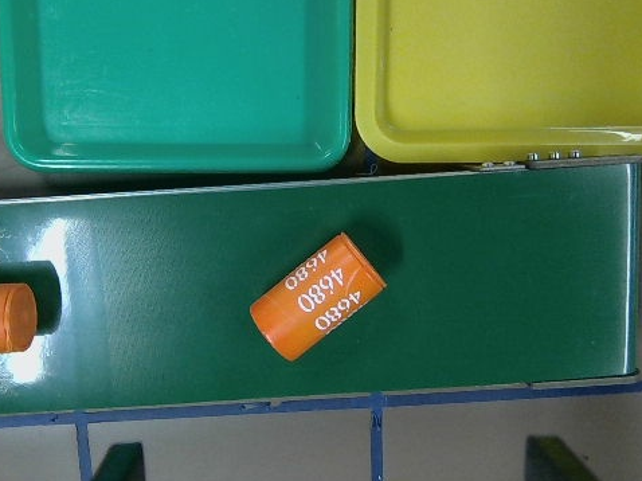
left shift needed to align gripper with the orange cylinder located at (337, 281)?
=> no
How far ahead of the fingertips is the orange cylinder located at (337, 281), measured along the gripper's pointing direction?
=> approximately 240 millimeters
